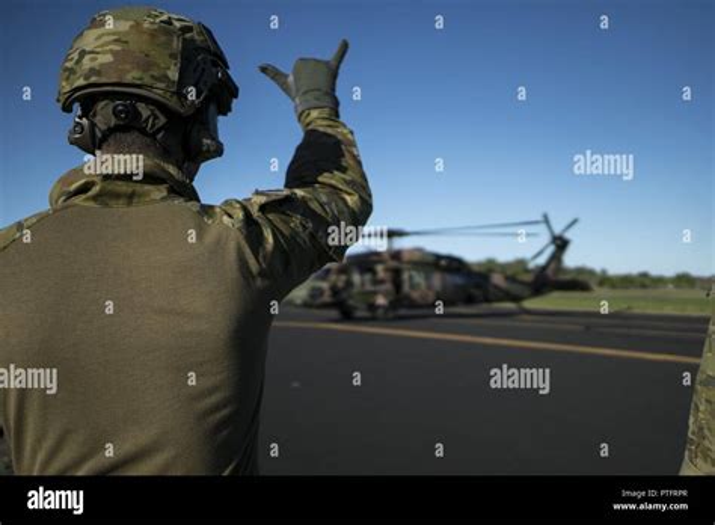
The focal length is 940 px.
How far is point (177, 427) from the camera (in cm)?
152.9
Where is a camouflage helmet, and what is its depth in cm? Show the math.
Pixel: (147, 61)
Edge pixels: (67, 55), (227, 68)
Size in the image = sqrt((227 - 67)**2 + (68 - 55)**2) = 161 px
True size ~ 27.0 cm
Distance from the camera = focal length * true size / size in the image = 940 * 27.0 / 161 = 157.6 cm
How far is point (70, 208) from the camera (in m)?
1.526
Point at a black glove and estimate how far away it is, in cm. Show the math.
Pixel: (309, 80)
Edge pixels: (278, 86), (337, 74)
Size in the image = sqrt((337 - 278)**2 + (86 - 74)**2) = 60 px
True size ~ 11.0 cm
Distance from the camera = focal length * true size / size in the image = 940 * 11.0 / 60 = 172.3 cm
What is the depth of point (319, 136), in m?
1.660
